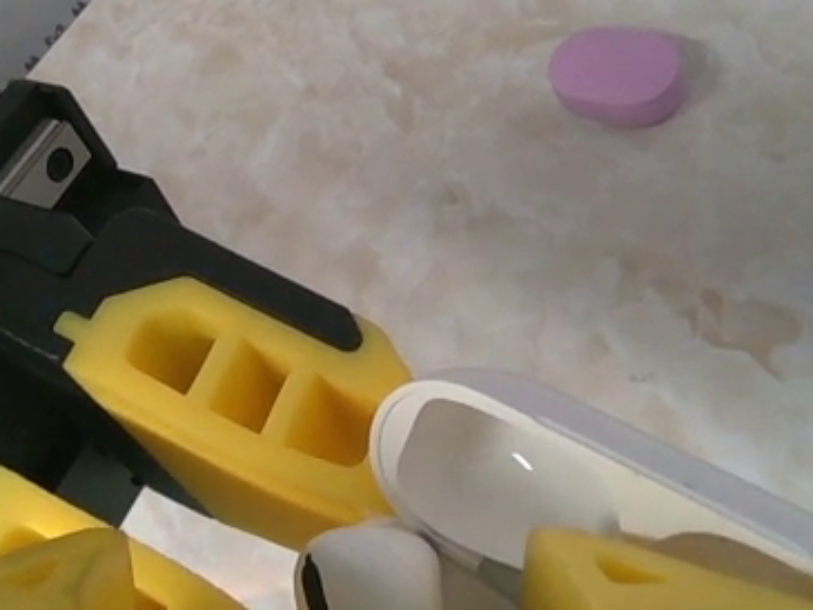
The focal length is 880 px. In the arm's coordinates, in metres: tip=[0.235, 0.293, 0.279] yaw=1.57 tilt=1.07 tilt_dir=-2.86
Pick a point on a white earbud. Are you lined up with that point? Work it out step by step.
White earbud: pixel (370, 577)
Spot straight below the gripper: (339, 575)
Offset right in the picture: about 0.003 m
Offset up in the picture: about 0.000 m
Picture right, in the arm's axes = (cos(yaw), sin(yaw)) = (cos(1.57), sin(1.57)) = (0.001, 1.000)
Picture up, in the arm's axes = (-sin(yaw), cos(yaw)) = (-1.000, 0.001)
Move = offset right * picture right + offset up * picture up = 0.003 * (0.001, 1.000) + 0.000 * (-1.000, 0.001) = (0.000, 0.003) m
Target = tip + move = (0.235, 0.293) + (0.000, 0.003) = (0.235, 0.296) m
Length of the move = sqrt(0.000^2 + 0.003^2) = 0.003 m
Lined up (within 0.02 m)? 0.003 < 0.02, so yes
